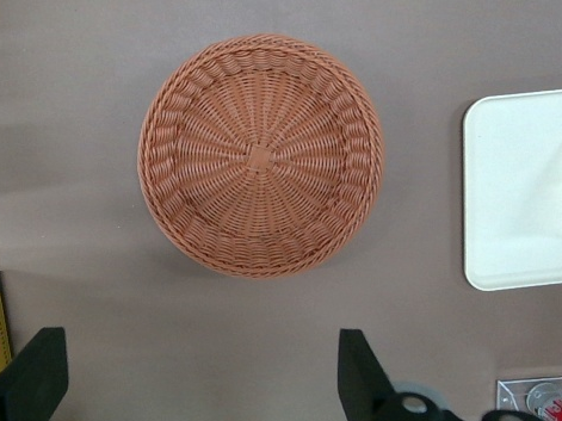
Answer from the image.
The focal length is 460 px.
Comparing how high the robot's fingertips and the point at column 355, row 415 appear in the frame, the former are higher.
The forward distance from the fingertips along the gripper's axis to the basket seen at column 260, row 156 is 43.8 centimeters.
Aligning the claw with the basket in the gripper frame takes 4.0 centimeters to the right and 1.9 centimeters up.
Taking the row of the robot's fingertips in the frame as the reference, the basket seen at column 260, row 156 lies above it.
